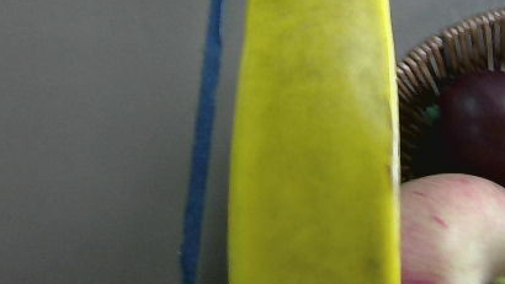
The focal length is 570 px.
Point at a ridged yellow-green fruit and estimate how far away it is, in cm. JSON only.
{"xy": [313, 215], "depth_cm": 11.8}
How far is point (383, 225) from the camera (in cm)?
11.7
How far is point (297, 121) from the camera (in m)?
0.123
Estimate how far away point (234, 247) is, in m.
0.131
